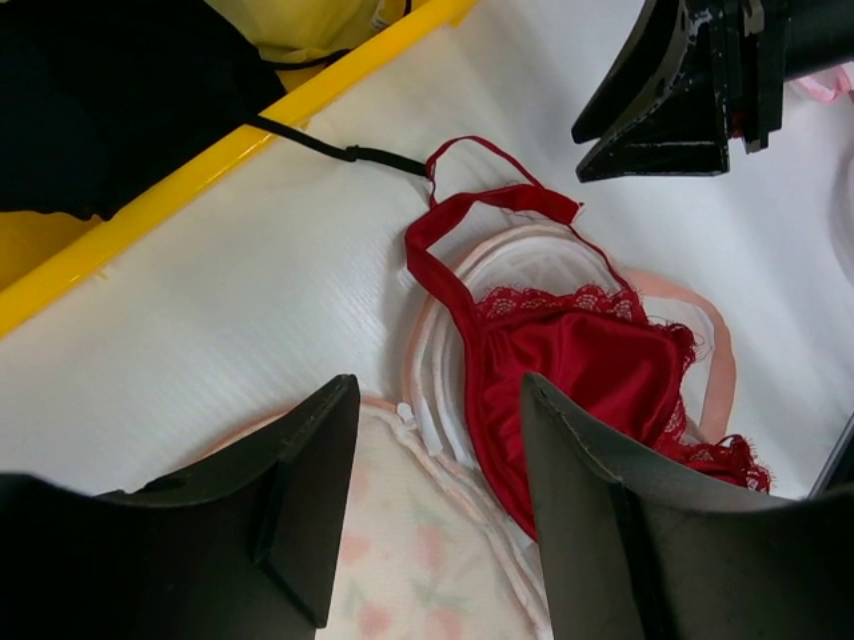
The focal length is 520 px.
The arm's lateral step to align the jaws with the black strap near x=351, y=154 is 4 cm left.
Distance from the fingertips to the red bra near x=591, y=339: 18 cm.
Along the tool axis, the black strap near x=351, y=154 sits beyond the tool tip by 16 cm.
